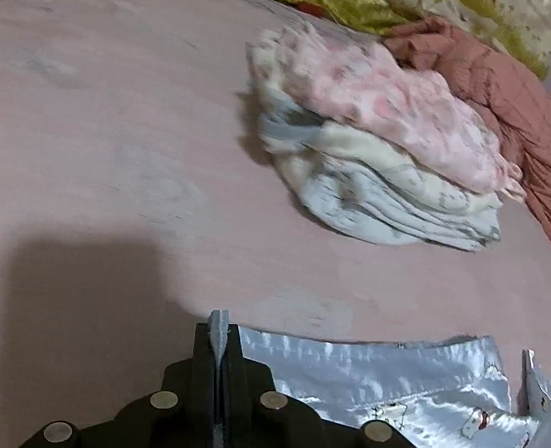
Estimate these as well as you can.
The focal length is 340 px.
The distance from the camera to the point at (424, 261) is 29.8 cm.
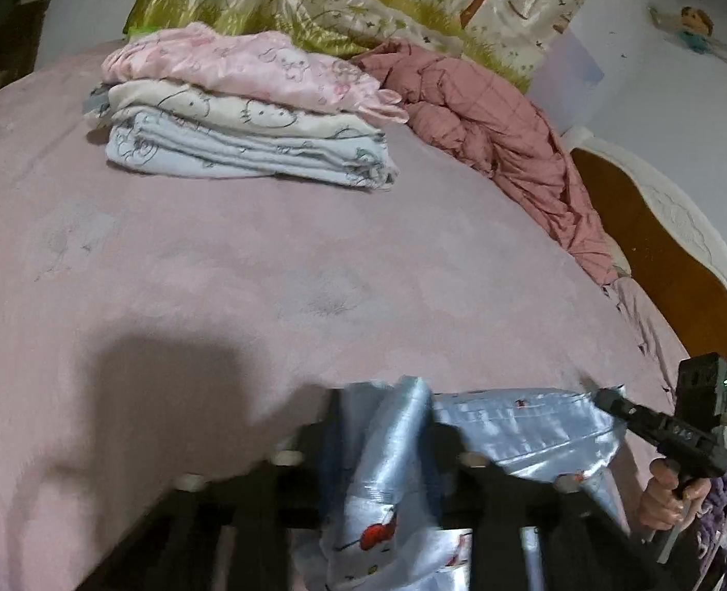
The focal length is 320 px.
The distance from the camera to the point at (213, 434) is 11.6 cm.
